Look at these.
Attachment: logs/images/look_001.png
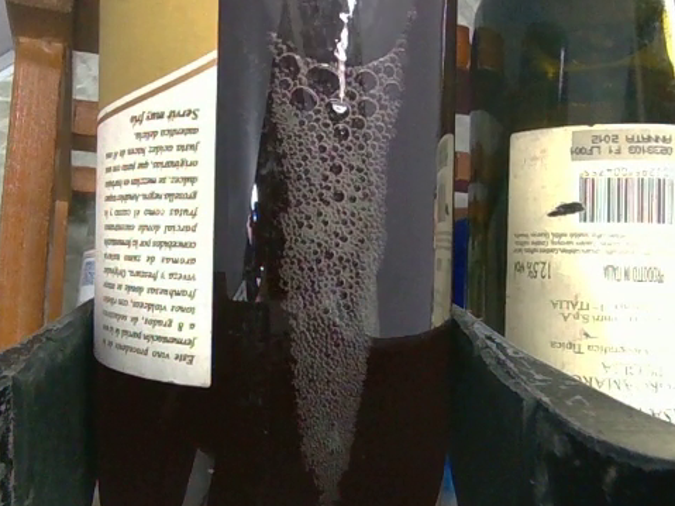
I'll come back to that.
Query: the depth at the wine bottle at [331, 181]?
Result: About 10.1 cm.
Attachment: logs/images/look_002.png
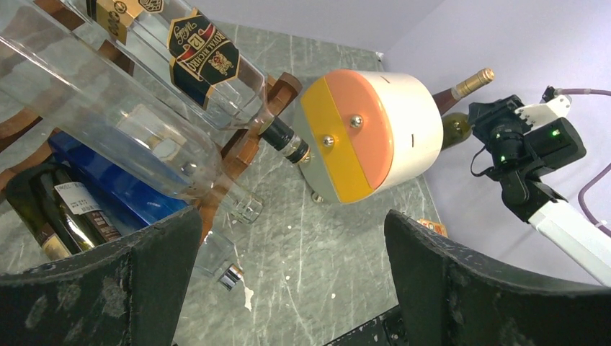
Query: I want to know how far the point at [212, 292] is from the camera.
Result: About 49.4 cm.
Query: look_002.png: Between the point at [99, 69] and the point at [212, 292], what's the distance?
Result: About 37.3 cm.
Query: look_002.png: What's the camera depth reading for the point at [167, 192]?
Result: About 26.5 cm.
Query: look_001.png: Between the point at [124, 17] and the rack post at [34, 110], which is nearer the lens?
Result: The point at [124, 17].
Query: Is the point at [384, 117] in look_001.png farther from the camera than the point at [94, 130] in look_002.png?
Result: No.
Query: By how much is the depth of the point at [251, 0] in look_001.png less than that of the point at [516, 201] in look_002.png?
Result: 41.0 cm.
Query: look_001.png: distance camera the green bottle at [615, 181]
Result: About 15.5 cm.
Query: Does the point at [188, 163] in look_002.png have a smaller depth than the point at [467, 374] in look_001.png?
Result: No.
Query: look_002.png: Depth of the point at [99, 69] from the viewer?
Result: About 23.4 cm.
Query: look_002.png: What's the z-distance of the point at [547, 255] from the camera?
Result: About 72.1 cm.
